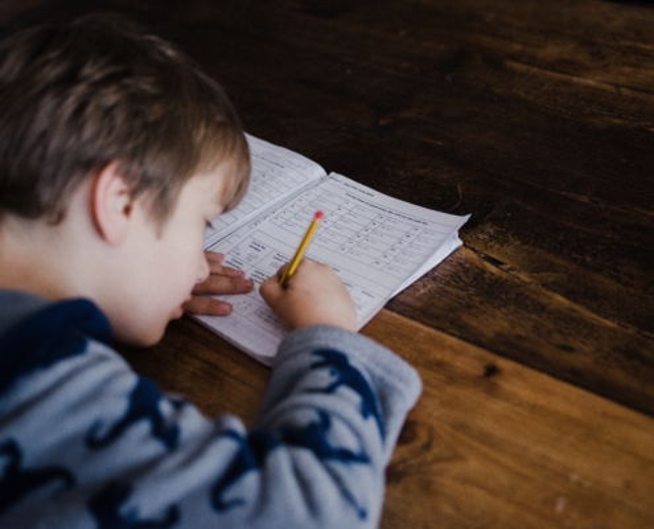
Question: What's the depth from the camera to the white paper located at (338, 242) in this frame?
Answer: 100.1 cm

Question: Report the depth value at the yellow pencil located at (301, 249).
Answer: 90.3 cm

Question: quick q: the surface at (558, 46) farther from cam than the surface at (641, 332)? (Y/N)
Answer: Y

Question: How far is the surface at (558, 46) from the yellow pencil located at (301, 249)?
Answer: 59.6 cm

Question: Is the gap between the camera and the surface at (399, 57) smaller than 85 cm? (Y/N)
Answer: N

